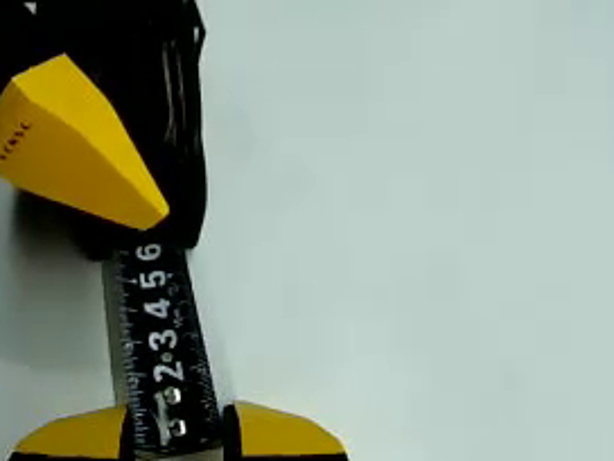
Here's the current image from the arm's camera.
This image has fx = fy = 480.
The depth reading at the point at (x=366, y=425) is 5.4 inches.
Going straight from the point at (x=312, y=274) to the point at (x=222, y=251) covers 1.3 inches.
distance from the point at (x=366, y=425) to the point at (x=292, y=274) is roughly 2.2 inches
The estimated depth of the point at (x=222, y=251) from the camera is 6.4 inches.
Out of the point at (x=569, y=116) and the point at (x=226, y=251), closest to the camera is the point at (x=226, y=251).
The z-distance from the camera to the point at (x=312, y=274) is 6.4 inches.
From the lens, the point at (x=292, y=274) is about 6.4 inches away.
